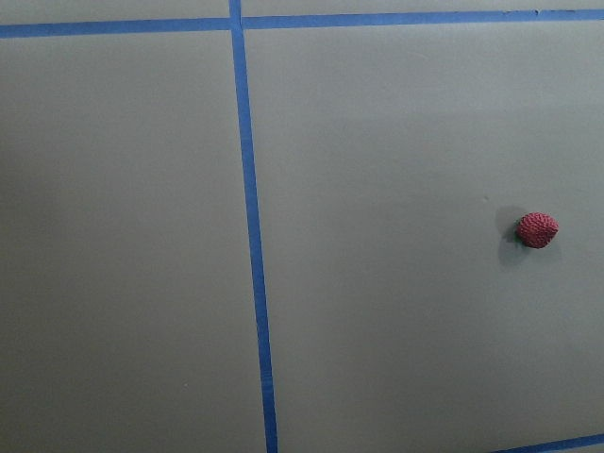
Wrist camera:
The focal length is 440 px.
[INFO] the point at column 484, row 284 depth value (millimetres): 389
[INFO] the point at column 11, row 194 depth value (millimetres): 337
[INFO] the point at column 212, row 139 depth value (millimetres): 354
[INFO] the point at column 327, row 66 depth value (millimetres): 363
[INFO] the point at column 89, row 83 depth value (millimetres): 340
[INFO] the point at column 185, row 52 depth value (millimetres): 348
